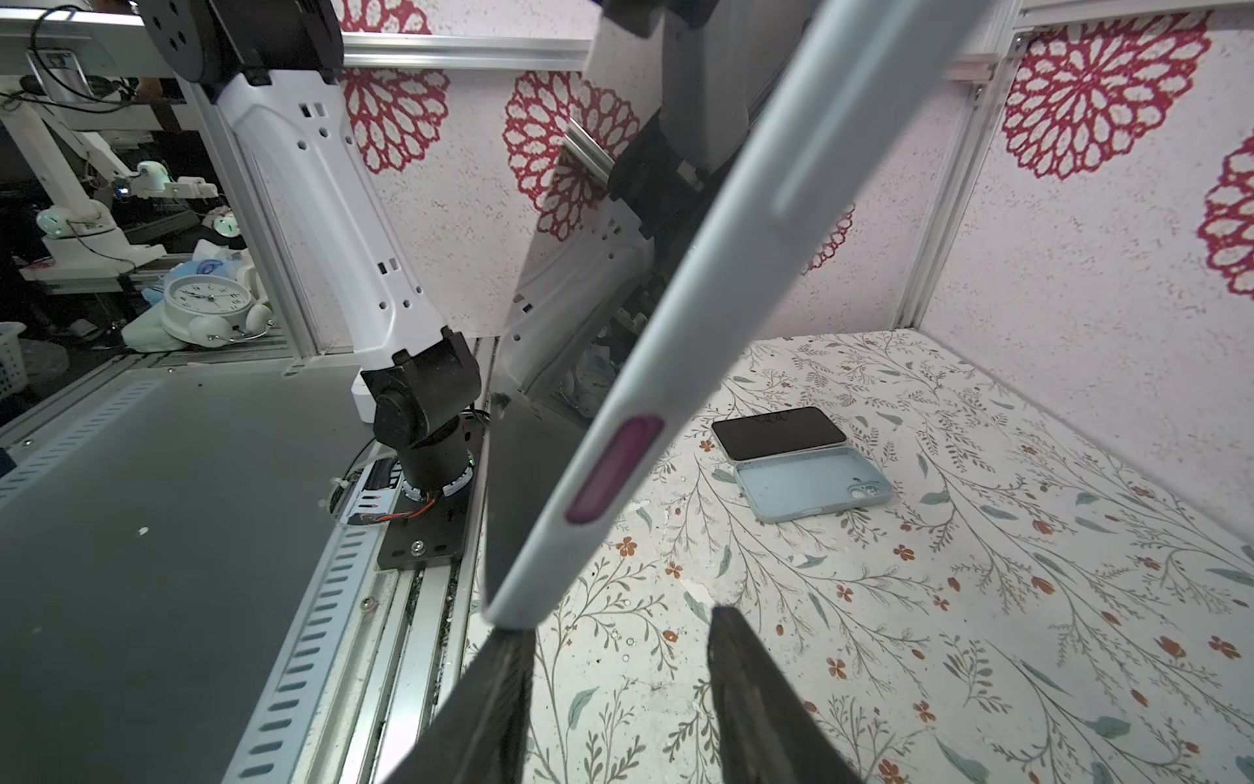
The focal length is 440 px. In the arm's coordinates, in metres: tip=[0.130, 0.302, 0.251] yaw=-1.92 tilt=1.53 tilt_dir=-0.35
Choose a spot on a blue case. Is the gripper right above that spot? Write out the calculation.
Blue case: at (794, 485)
Where the gripper would land: below the picture
Offset right in the picture ≈ 0.178 m
Offset up in the picture ≈ 0.298 m
Picture right, in the arm's axes = (cos(yaw), sin(yaw)) = (cos(-1.92), sin(-1.92)) = (-0.342, -0.940)
Picture up, in the arm's axes = (-sin(yaw), cos(yaw)) = (0.940, -0.342)
Move = offset right × picture right + offset up × picture up = 0.178 × (-0.342, -0.940) + 0.298 × (0.940, -0.342) = (0.219, -0.269) m
Goal = tip + move = (0.130, 0.302) + (0.219, -0.269) = (0.349, 0.033) m
Distance to move = √(0.219² + (-0.269)²) = 0.347 m
Lined up (within 0.02 m)? 0.347 ≥ 0.02, so no
